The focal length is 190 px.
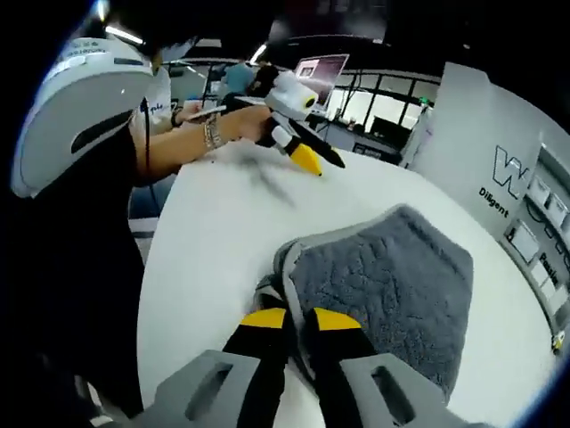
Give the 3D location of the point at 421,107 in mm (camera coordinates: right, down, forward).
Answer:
(2432, -2197, 2499)

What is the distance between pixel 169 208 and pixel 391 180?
621 mm

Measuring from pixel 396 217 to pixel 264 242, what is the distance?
192 mm

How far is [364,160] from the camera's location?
0.693 metres

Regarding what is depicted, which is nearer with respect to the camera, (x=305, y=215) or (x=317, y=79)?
(x=305, y=215)

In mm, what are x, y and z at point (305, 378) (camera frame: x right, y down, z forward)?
(7, 105, 93)

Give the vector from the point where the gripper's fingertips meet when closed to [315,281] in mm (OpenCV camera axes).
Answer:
(4, -10, 9)

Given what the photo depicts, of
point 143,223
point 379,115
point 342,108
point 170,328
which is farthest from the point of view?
point 342,108

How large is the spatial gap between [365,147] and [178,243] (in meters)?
2.453

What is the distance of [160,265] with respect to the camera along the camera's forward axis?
138mm

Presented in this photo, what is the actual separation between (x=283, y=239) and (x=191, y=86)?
19.953 feet

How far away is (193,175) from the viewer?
0.928 ft

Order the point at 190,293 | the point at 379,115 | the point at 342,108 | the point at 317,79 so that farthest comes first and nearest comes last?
1. the point at 342,108
2. the point at 379,115
3. the point at 317,79
4. the point at 190,293

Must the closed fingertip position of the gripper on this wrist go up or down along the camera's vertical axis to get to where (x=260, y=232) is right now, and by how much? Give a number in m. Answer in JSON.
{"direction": "up", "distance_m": 0.044}

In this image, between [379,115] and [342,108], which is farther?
[342,108]

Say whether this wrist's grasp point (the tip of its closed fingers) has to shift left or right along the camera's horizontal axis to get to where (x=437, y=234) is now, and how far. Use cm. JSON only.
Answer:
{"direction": "right", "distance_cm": 21.5}

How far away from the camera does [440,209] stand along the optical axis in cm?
51.9

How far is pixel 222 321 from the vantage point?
11.8 cm

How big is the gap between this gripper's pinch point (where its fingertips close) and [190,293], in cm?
9.7

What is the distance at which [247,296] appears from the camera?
140 millimetres

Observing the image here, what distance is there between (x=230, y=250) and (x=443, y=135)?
117.20 inches

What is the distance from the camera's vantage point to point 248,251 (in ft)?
0.592

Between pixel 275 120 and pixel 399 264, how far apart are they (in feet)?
0.897

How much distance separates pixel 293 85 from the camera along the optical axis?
25.2cm

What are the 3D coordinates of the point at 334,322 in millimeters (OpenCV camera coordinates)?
(21, 54, 89)

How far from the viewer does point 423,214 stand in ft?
1.323

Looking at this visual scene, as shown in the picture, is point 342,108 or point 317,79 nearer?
point 317,79
